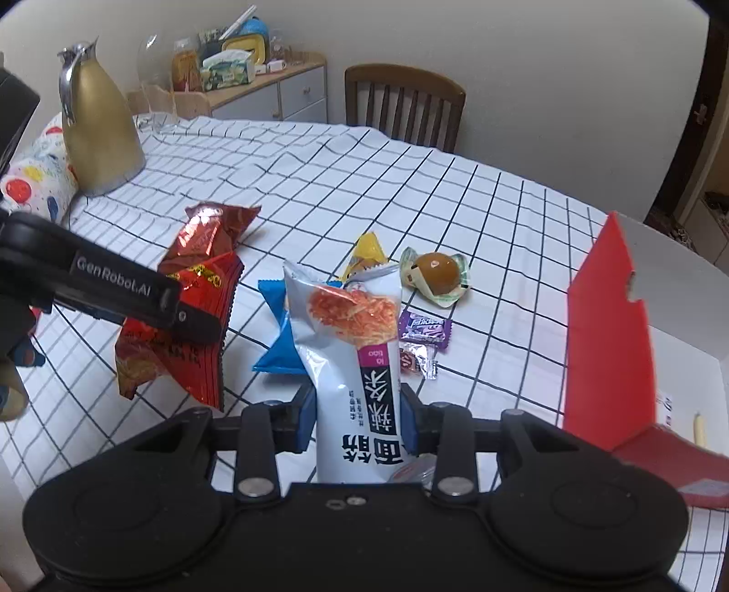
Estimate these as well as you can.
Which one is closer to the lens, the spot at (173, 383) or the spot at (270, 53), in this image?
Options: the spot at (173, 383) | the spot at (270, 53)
the spot at (173, 383)
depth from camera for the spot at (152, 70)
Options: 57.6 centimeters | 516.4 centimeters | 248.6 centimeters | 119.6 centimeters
57.6 centimeters
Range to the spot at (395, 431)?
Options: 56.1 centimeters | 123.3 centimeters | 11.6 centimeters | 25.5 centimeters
11.6 centimeters
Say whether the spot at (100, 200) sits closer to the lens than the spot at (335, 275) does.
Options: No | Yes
No
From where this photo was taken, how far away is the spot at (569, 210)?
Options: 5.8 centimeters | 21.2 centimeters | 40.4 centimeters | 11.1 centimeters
40.4 centimeters
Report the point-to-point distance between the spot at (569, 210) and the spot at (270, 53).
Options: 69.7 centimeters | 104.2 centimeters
104.2 centimeters
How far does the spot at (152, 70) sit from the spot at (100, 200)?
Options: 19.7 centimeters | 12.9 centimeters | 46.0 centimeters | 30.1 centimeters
46.0 centimeters
